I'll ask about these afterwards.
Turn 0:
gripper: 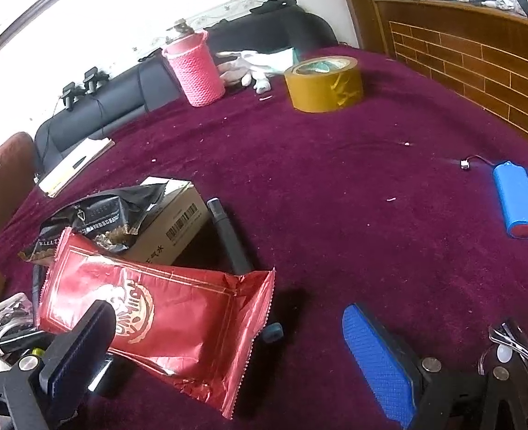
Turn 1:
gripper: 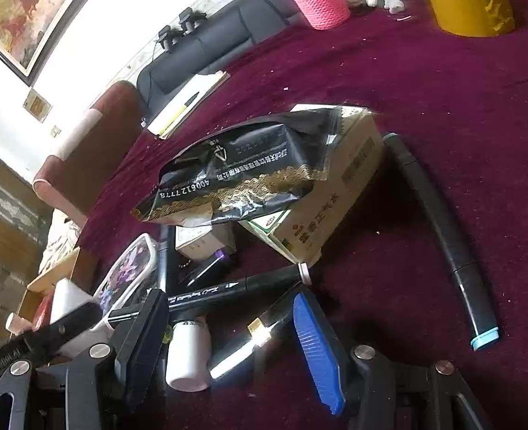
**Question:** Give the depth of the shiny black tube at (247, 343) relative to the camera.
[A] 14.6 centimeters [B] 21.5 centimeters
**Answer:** [A] 14.6 centimeters

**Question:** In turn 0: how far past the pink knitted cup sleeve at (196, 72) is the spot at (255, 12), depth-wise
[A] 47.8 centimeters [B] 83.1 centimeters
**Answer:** [B] 83.1 centimeters

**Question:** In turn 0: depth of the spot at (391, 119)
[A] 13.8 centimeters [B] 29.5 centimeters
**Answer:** [B] 29.5 centimeters

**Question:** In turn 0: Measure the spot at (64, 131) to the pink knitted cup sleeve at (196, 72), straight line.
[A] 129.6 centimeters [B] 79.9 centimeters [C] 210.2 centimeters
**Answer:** [A] 129.6 centimeters

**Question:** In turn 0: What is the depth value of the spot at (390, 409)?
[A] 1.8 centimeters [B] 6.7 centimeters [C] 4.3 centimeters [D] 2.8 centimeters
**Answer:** [B] 6.7 centimeters

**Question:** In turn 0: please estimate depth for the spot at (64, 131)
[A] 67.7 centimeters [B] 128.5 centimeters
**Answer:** [B] 128.5 centimeters

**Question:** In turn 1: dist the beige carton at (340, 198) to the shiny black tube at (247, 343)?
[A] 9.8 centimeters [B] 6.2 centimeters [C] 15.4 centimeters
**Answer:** [A] 9.8 centimeters

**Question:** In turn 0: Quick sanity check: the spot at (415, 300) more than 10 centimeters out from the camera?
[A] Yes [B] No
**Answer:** [A] Yes

